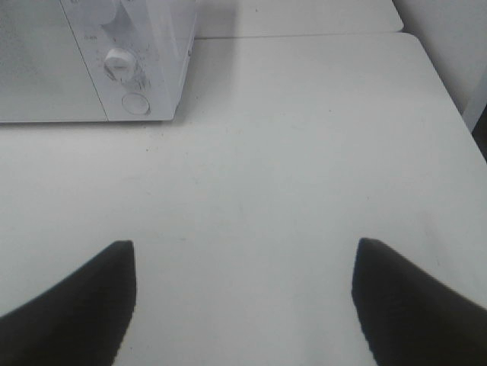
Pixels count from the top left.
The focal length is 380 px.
- sideways move to the microwave located at column 91, row 56: 17.6 centimeters to the left.
- the microwave located at column 91, row 56 axial distance ahead of gripper: 38.5 centimeters.
- gripper line to the microwave located at column 91, row 56, vertical (wrist cam): 3.2 centimeters up.
